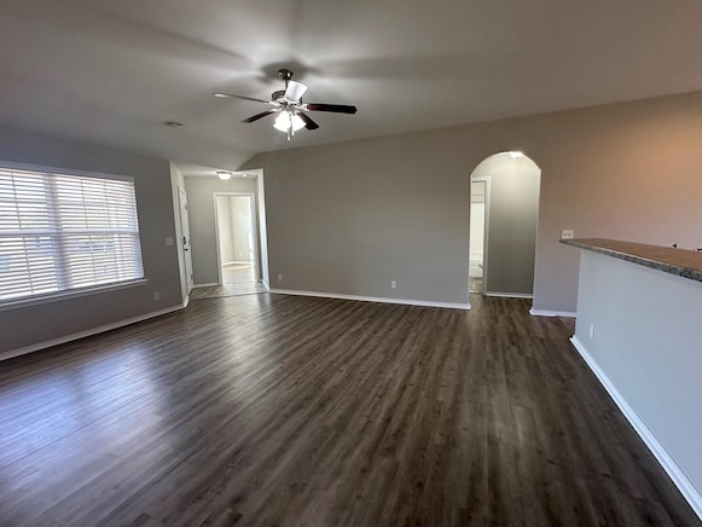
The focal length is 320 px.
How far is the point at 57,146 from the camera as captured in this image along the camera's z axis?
378 centimetres

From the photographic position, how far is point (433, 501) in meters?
1.58

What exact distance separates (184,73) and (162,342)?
9.63 feet

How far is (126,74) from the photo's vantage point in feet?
9.02

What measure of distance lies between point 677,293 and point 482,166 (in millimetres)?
4329

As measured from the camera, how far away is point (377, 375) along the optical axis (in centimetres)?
289

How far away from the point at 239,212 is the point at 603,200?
929cm

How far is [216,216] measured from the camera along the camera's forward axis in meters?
7.24

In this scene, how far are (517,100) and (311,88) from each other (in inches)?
93.6

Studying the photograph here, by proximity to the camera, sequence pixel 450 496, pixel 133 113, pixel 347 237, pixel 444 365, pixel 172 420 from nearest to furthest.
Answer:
pixel 450 496, pixel 172 420, pixel 444 365, pixel 133 113, pixel 347 237

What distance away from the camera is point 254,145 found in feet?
18.0

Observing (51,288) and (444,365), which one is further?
(51,288)

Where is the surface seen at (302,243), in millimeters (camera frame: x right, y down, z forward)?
(-925, -380, 6077)

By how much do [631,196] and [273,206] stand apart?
5517 mm

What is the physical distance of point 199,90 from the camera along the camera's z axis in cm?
313

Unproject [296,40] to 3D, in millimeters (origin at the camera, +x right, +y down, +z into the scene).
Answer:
(-405, -1663, 2364)

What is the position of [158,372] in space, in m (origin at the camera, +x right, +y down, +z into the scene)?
(-1.83, 1.04, 3.02)

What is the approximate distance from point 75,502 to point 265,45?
121 inches

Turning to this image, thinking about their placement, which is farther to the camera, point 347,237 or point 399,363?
point 347,237

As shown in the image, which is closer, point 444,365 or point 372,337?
point 444,365

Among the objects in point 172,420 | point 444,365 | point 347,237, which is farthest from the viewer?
point 347,237

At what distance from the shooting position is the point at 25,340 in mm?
3574

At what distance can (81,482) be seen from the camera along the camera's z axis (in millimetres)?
1748
